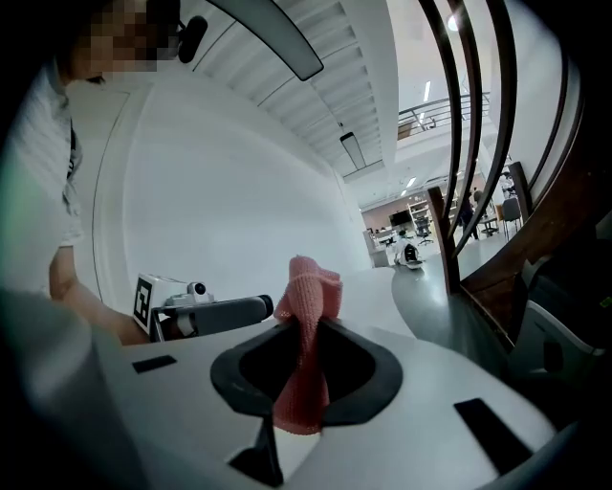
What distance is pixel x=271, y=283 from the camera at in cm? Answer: 73.7cm
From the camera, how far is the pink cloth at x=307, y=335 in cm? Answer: 9.3cm
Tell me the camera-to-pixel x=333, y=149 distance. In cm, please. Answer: 217.8cm
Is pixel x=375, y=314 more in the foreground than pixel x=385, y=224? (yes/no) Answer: yes
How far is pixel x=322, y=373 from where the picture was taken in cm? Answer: 8.9cm
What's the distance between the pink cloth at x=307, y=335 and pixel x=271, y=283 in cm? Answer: 68.8cm
